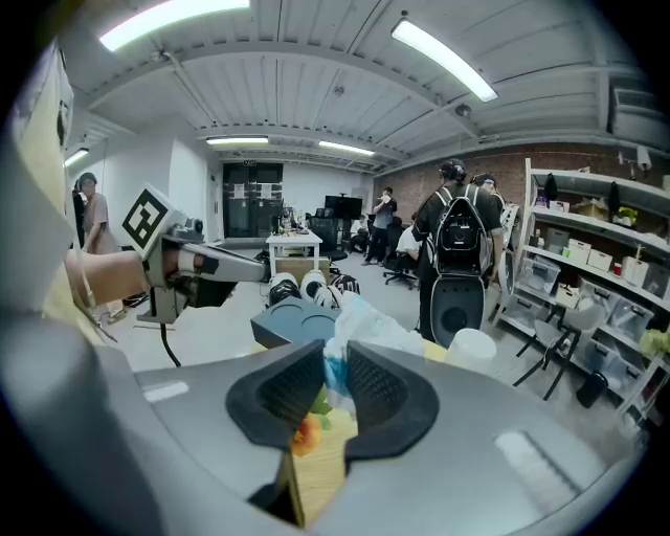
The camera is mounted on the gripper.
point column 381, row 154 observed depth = 323 centimetres
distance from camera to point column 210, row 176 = 305 centimetres
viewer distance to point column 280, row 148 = 326 centimetres
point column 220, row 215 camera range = 398 centimetres
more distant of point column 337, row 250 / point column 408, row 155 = point column 408, row 155
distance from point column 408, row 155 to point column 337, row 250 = 326 centimetres
